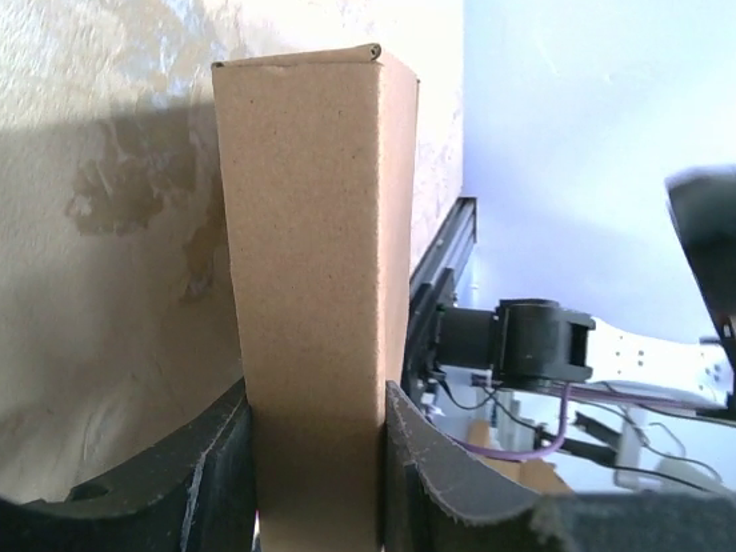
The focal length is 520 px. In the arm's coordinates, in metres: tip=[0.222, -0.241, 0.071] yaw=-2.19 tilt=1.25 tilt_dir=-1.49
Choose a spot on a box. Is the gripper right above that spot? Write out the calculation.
Box: at (318, 127)
Spot straight below the gripper: (137, 356)
Gap right in the image ≈ -0.043 m, after correcting for the viewing angle (in raw pixels, the point is right of the landing spot)
Gap up in the image ≈ 0.064 m
Image right, in the arm's axes = (cos(yaw), sin(yaw)) = (cos(-2.19), sin(-2.19)) = (-0.580, -0.814)
Image up, in the arm's axes = (-sin(yaw), cos(yaw)) = (0.814, -0.580)
Move = gap right × image right + gap up × image up = -0.043 × (-0.580, -0.814) + 0.064 × (0.814, -0.580) = (0.077, -0.002) m
Target = tip + move = (0.222, -0.241) + (0.077, -0.002) = (0.299, -0.243) m
Distance to move = √(0.077² + (-0.002)²) = 0.077 m
Lined up (within 0.02 m)? 0.077 ≥ 0.02, so no
